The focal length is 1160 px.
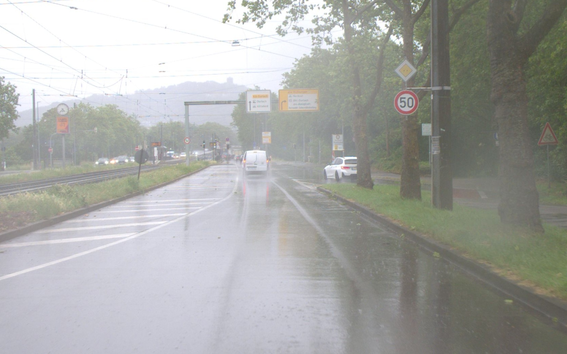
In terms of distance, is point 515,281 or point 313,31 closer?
point 515,281

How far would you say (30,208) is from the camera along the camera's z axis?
25019mm

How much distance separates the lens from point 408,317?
28208 millimetres

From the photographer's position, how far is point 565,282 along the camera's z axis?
1188 centimetres

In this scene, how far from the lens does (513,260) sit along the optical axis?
14.5m

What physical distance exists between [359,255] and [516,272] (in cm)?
1467

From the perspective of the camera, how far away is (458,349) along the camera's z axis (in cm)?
2790

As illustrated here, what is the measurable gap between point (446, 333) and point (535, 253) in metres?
12.3

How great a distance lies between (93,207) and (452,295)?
9094mm

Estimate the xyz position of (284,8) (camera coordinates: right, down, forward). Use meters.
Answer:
(0.04, -5.72, 39.80)

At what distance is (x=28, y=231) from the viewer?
20.8 meters

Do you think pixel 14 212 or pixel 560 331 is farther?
pixel 14 212

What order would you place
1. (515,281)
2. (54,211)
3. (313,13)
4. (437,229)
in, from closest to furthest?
(515,281) < (437,229) < (54,211) < (313,13)

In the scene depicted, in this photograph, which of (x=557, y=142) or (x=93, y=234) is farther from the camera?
(x=557, y=142)

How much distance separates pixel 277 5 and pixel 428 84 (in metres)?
15.1

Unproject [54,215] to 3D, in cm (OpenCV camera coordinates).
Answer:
(-476, 79, 2409)

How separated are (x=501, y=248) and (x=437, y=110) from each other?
40.0 feet

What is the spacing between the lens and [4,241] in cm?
1900

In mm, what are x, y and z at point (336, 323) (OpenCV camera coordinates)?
(1291, 3518, 28033)

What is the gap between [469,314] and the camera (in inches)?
1102

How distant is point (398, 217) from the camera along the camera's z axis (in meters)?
28.2

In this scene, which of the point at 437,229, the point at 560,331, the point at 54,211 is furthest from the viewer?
the point at 54,211

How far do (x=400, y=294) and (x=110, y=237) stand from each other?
9650mm
